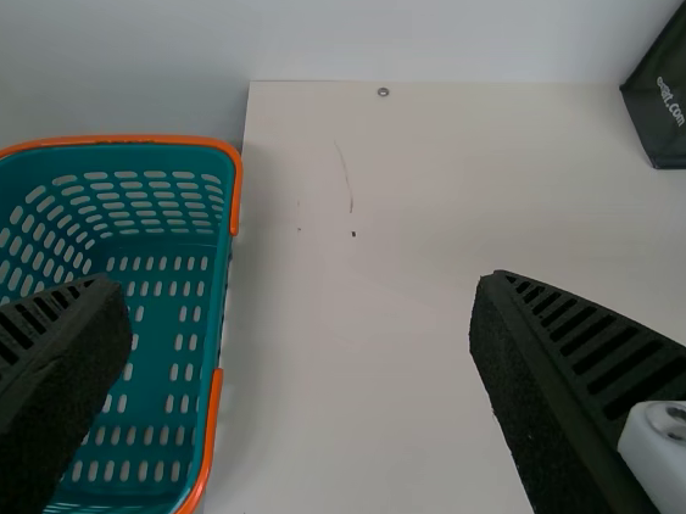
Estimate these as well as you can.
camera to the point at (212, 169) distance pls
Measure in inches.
20.5

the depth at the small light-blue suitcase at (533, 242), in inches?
Not in the image

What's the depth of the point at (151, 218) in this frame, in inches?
24.1

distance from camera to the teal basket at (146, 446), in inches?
20.3

